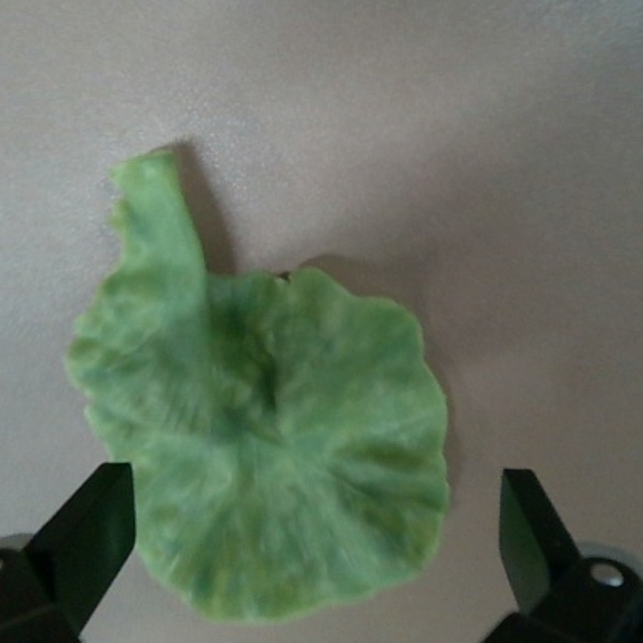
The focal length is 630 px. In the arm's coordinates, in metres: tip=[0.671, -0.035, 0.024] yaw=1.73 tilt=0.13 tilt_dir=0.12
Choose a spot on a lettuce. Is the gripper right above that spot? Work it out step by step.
Lettuce: pixel (264, 442)
Where the gripper would land: (322, 454)
Offset right in the image: about -0.017 m
Offset up in the image: about 0.005 m
Image right, in the arm's axes = (cos(yaw), sin(yaw)) = (cos(1.73), sin(1.73)) = (-0.159, 0.987)
Image up, in the arm's axes = (-sin(yaw), cos(yaw)) = (-0.987, -0.159)
Move = offset right * image right + offset up * image up = -0.017 * (-0.159, 0.987) + 0.005 * (-0.987, -0.159) = (-0.002, -0.018) m
Target = tip + move = (0.671, -0.035) + (-0.002, -0.018) = (0.669, -0.053) m
Length of the move = sqrt((-0.002)^2 + (-0.018)^2) = 0.018 m
Lined up (within 0.02 m)? 0.018 < 0.02, so yes
